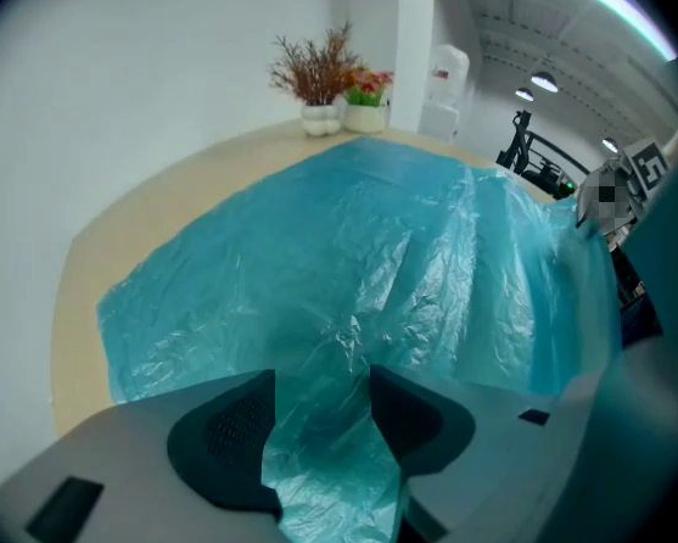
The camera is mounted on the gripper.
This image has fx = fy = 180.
**Question:** Find which of point [255, 259] and point [300, 207] lies farther from the camera. Reply in plain English.
**Answer:** It's point [300, 207].

**Question:** Determine whether point [370, 381] is located at a distance greater than 5 centimetres from the camera. Yes or no?
**Answer:** yes

**Question:** Roughly how much farther back than point [349, 331] is point [228, 174]? Reply in plain English.
**Answer:** By about 18.2 centimetres.

**Question:** camera to point [358, 359] longer than camera to point [230, 163]? Yes or no?
**Answer:** no

**Question:** Distance between point [228, 174] and point [358, 359] please
Reply in plain English.
**Answer:** Looks like 37.5 centimetres.

